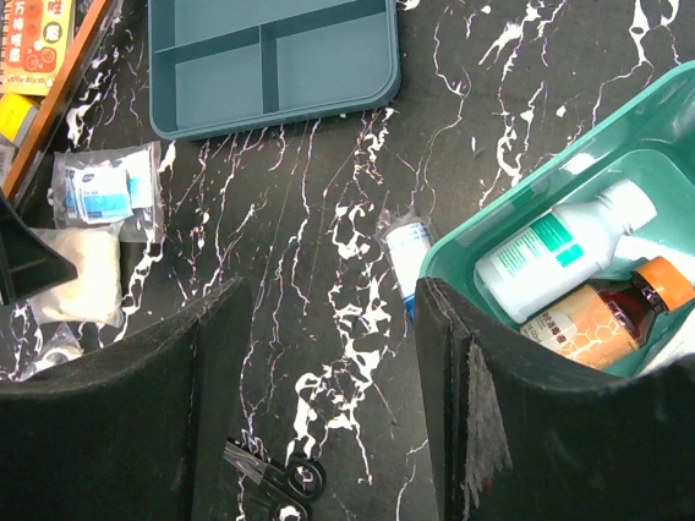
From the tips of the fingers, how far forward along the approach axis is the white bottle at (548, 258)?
0.075 m
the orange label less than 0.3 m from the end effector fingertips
Yes
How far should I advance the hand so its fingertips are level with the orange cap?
0.054 m
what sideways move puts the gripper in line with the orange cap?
Right 0.175 m
